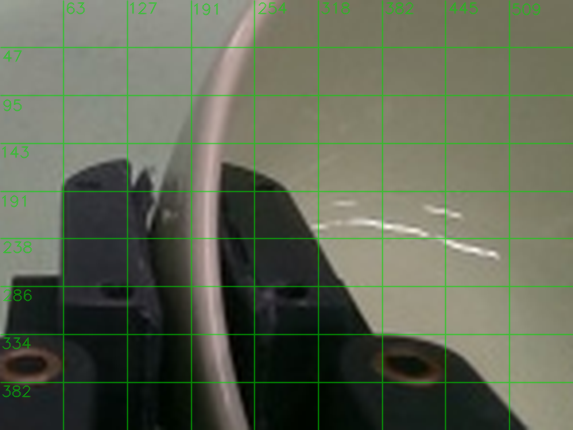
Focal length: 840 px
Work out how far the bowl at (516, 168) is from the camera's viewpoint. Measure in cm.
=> 15.9 cm.
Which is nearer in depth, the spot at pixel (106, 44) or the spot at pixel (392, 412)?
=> The spot at pixel (392, 412).
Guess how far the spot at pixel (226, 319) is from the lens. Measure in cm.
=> 8.3 cm.
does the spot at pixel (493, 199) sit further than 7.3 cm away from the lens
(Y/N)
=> Y.
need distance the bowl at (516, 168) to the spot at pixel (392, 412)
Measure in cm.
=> 9.9 cm.
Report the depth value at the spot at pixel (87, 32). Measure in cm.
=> 16.4 cm.
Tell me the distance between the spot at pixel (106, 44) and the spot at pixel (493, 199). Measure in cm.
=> 7.8 cm.
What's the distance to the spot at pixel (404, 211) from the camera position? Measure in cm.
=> 16.7 cm.
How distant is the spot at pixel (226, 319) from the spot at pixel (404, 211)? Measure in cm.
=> 8.9 cm.
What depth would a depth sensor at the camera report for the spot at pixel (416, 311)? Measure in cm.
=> 16.1 cm.
